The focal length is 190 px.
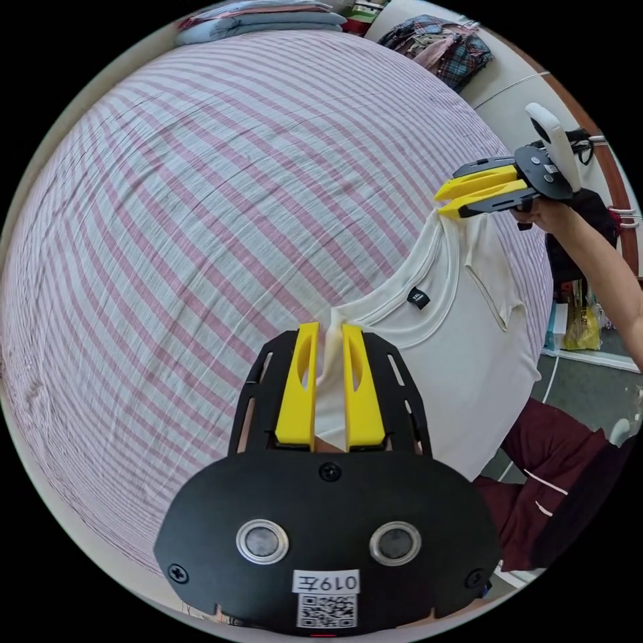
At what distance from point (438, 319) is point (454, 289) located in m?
0.07

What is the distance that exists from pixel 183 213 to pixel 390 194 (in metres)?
0.32

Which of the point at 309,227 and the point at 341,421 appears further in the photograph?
the point at 341,421

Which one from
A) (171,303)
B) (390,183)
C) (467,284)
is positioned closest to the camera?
(171,303)

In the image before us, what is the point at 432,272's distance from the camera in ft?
0.94

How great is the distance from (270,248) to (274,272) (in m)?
0.03

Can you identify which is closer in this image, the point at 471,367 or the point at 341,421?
the point at 341,421

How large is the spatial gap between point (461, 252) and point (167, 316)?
20.21 inches

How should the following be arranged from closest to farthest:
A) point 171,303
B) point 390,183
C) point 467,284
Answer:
point 171,303 < point 390,183 < point 467,284

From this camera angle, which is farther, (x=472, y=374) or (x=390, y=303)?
(x=472, y=374)

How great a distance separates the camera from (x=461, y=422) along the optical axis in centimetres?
34.7

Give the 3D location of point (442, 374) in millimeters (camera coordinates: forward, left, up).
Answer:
(311, -226, -93)

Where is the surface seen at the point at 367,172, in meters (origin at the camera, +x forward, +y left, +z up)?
(0.242, -0.071, 0.249)

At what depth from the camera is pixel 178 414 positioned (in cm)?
21.5

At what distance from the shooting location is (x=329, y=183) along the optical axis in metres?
0.23

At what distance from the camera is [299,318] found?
0.24m

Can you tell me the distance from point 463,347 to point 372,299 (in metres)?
0.23

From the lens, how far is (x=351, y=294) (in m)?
0.26

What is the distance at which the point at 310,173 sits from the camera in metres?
0.22

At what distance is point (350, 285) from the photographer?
0.26m

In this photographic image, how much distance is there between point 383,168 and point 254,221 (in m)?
0.24

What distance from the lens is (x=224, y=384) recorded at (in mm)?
234

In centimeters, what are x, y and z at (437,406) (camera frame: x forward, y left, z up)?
(31.6, -22.8, -16.2)
